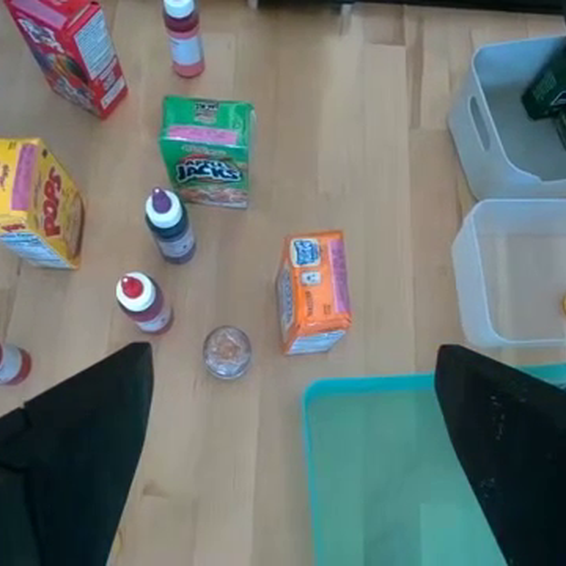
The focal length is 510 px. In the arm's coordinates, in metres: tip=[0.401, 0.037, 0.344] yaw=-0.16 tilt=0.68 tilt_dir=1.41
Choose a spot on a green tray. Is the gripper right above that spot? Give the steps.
Green tray: at (428, 470)
Spot straight below the gripper: (264, 430)
Gap right in the image ≈ 0.142 m
Gap up in the image ≈ -0.034 m
Image right, in the arm's axes = (cos(yaw), sin(yaw)) = (cos(-0.16), sin(-0.16)) = (0.987, -0.159)
Image up, in the arm's axes = (-sin(yaw), cos(yaw)) = (0.159, 0.987)
Move = gap right * image right + gap up * image up = 0.142 * (0.987, -0.159) + (-0.034) * (0.159, 0.987) = (0.135, -0.056) m
New position = tip + move = (0.401, 0.037) + (0.135, -0.056) = (0.536, -0.019) m
Distance to move = sqrt(0.135^2 + (-0.056)^2) = 0.146 m
Lined up (within 0.02 m)? 0.146 >= 0.02, so no
